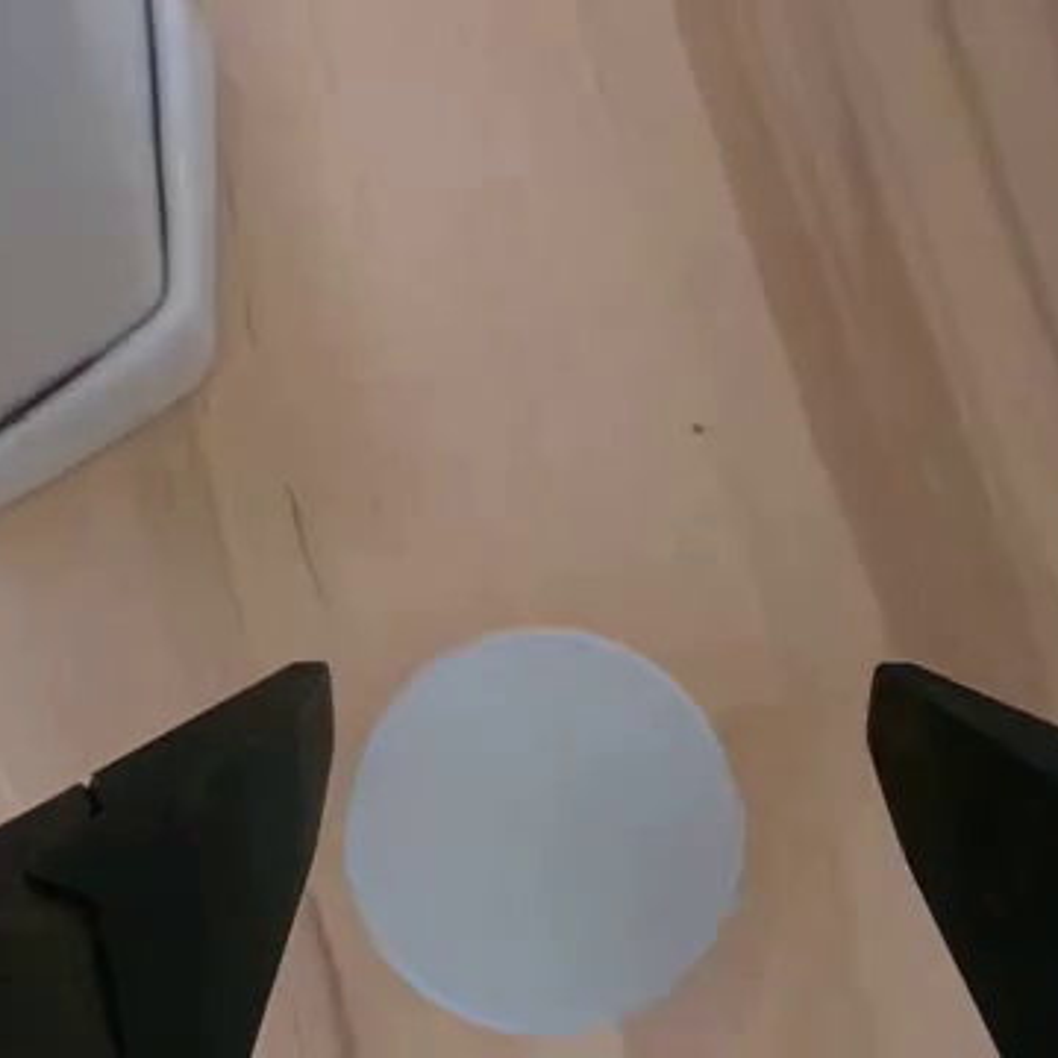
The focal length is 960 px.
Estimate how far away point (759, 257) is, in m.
0.183
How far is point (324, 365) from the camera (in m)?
0.183
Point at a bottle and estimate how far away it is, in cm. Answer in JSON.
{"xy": [545, 827], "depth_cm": 10.7}
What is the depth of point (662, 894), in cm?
10.7
